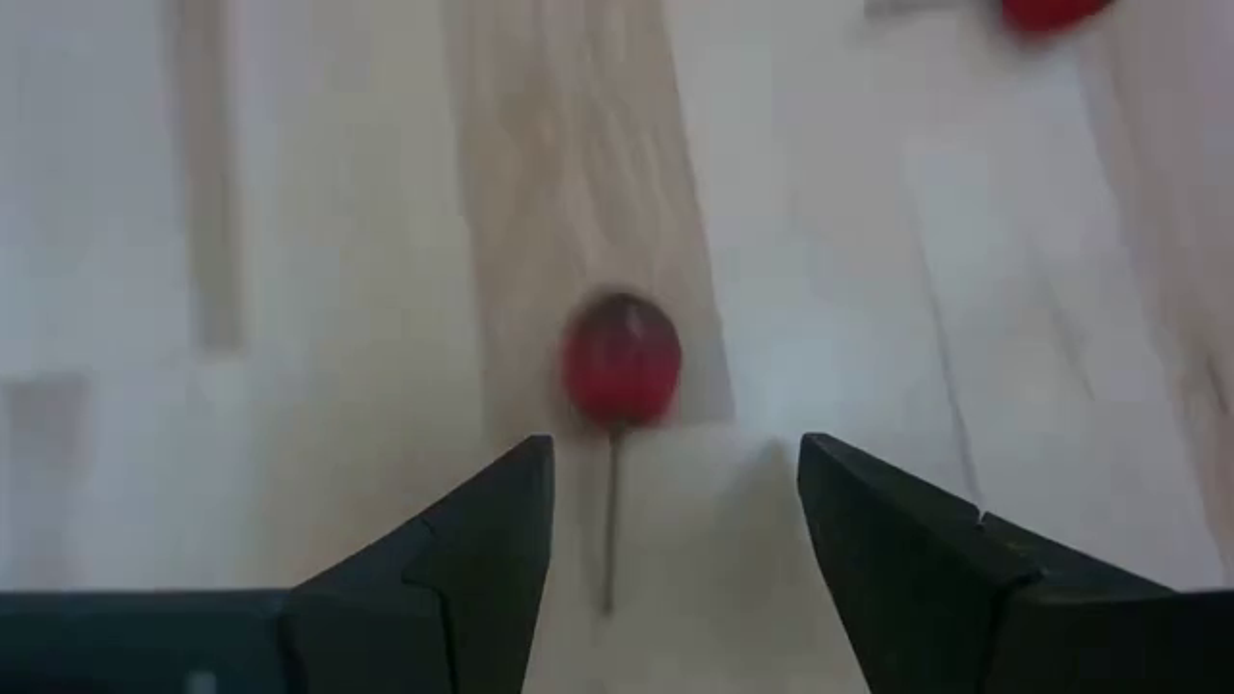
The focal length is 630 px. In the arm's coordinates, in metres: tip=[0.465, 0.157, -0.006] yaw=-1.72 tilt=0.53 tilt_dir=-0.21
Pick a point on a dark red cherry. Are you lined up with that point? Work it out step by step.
Dark red cherry: at (621, 361)
Spot straight below the gripper: (676, 456)
Error right in the picture ≈ -0.011 m
Error up in the picture ≈ 0.017 m
Picture right, in the arm's axes = (cos(yaw), sin(yaw)) = (cos(-1.72), sin(-1.72)) = (-0.149, -0.989)
Picture up, in the arm's axes = (-sin(yaw), cos(yaw)) = (0.989, -0.149)
Move = error right × picture right + error up × picture up = -0.011 × (-0.149, -0.989) + 0.017 × (0.989, -0.149) = (0.018, 0.008) m
New position = tip + move = (0.465, 0.157) + (0.018, 0.008) = (0.483, 0.165) m
Length of the move = √(0.018² + 0.008²) = 0.01970 m
Lined up (within 0.02 m)? 0.01970 < 0.02, so yes
